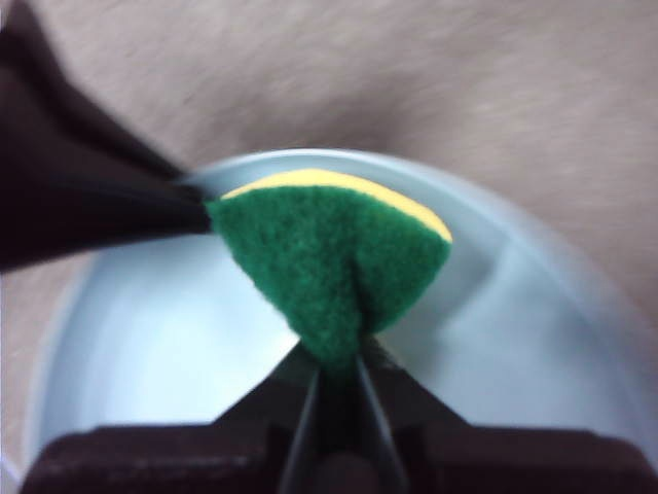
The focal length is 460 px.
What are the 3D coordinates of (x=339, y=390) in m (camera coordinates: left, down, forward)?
(-0.001, 0.035, 0.112)

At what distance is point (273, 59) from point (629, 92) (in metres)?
0.235

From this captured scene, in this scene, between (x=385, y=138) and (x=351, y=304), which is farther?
(x=385, y=138)

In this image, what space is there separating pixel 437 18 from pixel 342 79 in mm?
81

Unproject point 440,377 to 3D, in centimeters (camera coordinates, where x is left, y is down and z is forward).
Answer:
(-5.1, 6.5, 23.1)

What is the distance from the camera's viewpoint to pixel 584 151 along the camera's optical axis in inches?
10.92

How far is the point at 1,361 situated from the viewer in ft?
0.916

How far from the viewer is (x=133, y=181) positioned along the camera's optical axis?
158 millimetres

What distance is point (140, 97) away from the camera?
34.6 centimetres

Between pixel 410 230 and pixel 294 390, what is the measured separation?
3.05 inches

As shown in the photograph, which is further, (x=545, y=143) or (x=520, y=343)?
(x=545, y=143)

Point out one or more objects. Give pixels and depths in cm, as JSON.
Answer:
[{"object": "sponge", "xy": [335, 258], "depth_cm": 13.8}]

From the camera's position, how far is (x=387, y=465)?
0.246 ft

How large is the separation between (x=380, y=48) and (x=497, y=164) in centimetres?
11.8

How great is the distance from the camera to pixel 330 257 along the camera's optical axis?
0.453 feet

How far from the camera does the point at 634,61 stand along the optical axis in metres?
0.293

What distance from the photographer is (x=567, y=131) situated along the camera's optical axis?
11.15 inches
